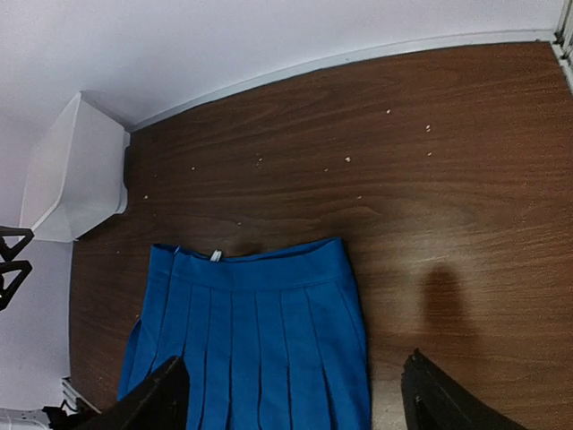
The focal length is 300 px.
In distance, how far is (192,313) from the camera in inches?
17.27

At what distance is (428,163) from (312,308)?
0.222m

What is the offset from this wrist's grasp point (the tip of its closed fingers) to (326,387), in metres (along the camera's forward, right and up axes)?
(0.223, 0.040, -0.150)

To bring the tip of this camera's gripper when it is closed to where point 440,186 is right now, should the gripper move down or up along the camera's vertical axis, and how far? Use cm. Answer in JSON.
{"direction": "up", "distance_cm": 8.5}

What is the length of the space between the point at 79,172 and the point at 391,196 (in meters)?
0.547

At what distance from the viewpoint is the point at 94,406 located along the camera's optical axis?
0.552 metres

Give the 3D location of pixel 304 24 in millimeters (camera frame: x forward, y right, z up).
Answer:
(384, 20, 274)

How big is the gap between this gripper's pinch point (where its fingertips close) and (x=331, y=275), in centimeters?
25.6

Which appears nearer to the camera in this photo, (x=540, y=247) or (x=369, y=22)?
(x=540, y=247)

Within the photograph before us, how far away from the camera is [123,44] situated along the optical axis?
0.406 meters

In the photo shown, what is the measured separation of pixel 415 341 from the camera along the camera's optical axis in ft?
0.990

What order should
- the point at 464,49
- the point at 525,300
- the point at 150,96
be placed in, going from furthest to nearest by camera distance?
1. the point at 150,96
2. the point at 464,49
3. the point at 525,300

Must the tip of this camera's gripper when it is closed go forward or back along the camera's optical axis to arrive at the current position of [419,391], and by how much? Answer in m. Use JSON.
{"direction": "back", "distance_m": 0.017}

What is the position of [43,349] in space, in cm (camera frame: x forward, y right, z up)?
(60.8, -71.1, -39.2)

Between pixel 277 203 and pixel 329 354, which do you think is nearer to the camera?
pixel 329 354

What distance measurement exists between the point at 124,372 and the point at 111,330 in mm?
112

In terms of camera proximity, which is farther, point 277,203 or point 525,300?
point 277,203

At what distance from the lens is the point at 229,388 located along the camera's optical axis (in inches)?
14.85

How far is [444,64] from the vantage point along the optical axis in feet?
1.144

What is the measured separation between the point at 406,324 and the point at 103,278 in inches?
24.91

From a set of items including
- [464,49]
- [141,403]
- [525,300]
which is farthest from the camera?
[464,49]

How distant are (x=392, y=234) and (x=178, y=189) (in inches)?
14.88

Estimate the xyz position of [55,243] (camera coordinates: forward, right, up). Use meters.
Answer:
(0.677, -0.663, -0.085)

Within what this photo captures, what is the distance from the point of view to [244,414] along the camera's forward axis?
35.4 cm

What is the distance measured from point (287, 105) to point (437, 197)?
262 millimetres

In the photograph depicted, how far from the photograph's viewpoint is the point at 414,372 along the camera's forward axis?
80 millimetres

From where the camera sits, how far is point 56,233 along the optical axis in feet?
1.881
